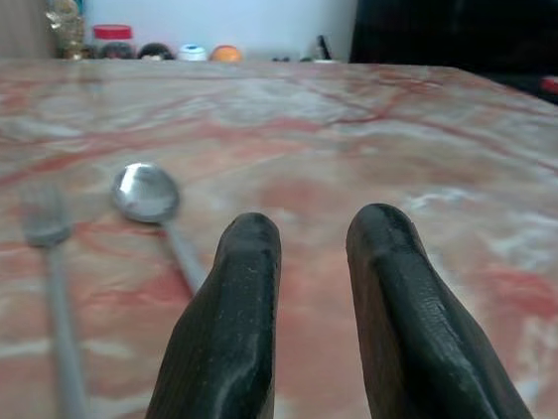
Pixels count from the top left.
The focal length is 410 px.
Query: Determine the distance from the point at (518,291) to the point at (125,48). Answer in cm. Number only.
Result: 110.5
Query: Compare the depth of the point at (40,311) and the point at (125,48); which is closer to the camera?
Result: point at (40,311)
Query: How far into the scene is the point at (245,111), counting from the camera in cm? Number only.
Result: 46.7
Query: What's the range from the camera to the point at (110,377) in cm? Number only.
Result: 16.1
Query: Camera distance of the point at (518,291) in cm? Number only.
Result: 21.6
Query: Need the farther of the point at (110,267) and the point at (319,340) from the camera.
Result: point at (110,267)
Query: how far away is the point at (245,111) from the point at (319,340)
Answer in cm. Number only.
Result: 33.9
